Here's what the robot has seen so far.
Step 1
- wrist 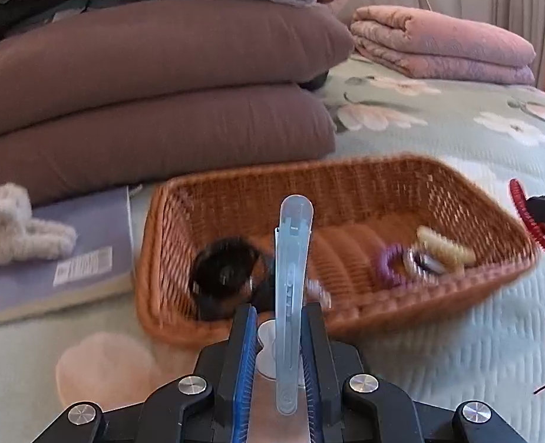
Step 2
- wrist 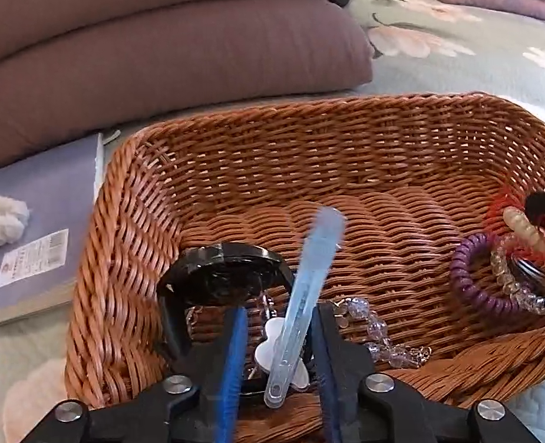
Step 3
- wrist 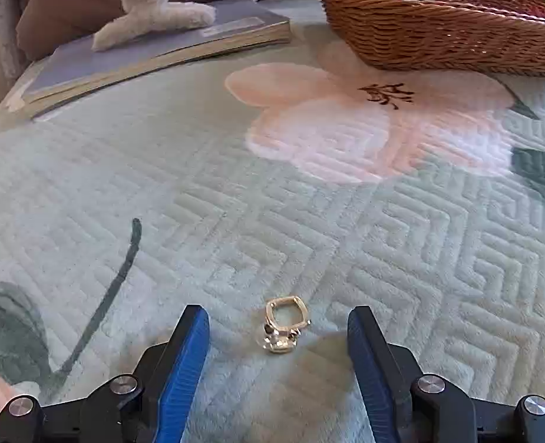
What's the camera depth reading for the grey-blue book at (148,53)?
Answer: Approximately 11.7 inches.
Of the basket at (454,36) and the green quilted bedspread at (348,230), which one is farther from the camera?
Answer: The basket.
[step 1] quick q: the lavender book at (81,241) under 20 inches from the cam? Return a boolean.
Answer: True
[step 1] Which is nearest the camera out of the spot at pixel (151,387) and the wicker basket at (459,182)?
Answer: The spot at pixel (151,387).
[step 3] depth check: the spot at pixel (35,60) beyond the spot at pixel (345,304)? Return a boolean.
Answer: True
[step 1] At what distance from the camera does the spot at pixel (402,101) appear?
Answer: Approximately 30.3 inches.
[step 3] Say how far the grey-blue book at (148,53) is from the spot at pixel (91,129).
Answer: Approximately 4.2 inches.
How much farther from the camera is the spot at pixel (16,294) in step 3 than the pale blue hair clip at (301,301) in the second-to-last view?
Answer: 0.8 inches.
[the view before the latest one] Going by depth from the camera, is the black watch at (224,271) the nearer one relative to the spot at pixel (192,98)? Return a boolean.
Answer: True
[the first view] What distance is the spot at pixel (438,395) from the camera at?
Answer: Approximately 7.9 inches.
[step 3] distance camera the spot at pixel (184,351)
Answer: Approximately 3.7 inches.
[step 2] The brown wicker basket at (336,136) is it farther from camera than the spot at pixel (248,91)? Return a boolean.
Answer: False
